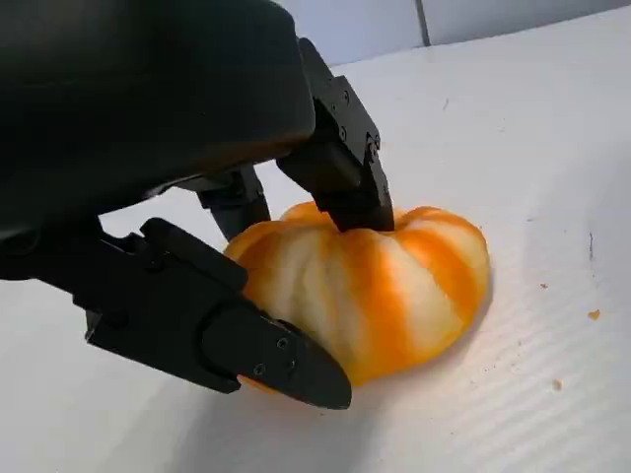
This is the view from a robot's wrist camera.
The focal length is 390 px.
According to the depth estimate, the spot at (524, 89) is 26.4 centimeters from the camera.
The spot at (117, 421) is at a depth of 16.9 centimeters.
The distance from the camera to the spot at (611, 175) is 17.9 centimeters.
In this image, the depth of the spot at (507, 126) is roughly 23.6 centimeters.
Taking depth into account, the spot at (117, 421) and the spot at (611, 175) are 25.1 centimeters apart.
